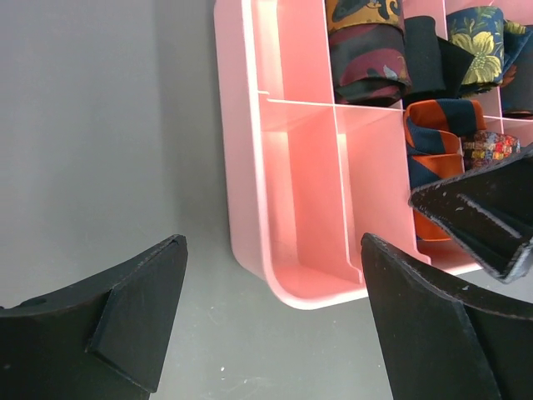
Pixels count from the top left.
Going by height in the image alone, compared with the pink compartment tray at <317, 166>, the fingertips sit lower.
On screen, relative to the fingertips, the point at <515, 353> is lower.
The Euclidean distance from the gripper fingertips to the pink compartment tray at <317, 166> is 10.1 centimeters.
